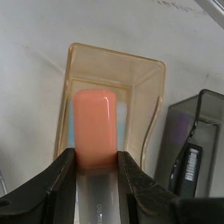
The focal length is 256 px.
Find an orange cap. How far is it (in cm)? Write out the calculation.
Pixel: (95, 128)
Endpoints: (93, 89), (95, 167)
Span in the image = √((95 - 93)² + (167 - 89)²) = 78 px
Physical span ≈ 4.2 cm
Depth = focal length × physical span / span in the image = 256 × 4.2 / 78 = 13.8 cm
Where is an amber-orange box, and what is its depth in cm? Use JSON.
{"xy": [148, 87], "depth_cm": 23.3}
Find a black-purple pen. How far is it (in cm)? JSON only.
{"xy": [192, 166], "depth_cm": 26.2}
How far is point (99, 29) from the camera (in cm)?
26.7
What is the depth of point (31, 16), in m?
0.250
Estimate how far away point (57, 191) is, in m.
0.088
